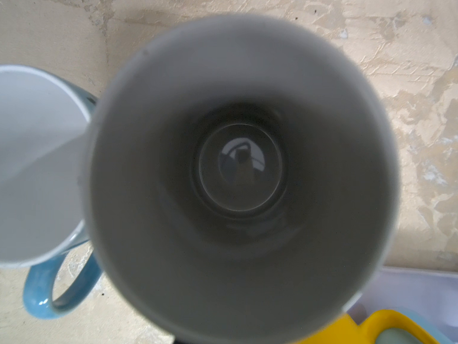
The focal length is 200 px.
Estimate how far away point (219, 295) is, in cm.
6.5
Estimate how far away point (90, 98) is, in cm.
9.3
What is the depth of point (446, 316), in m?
0.180
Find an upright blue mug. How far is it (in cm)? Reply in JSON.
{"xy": [18, 167], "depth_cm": 12.1}
